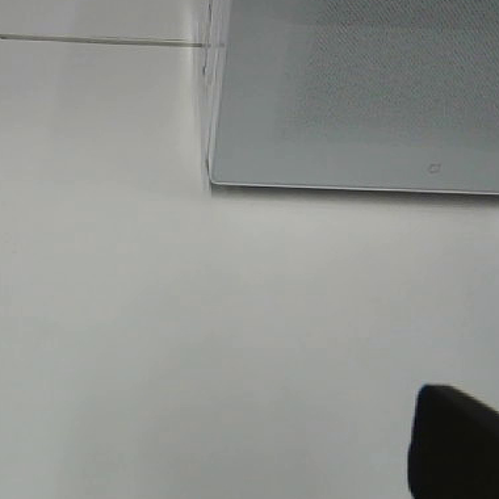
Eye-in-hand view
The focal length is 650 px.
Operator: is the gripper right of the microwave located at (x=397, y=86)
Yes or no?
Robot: no
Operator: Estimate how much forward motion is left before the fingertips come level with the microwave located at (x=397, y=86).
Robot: 37 cm
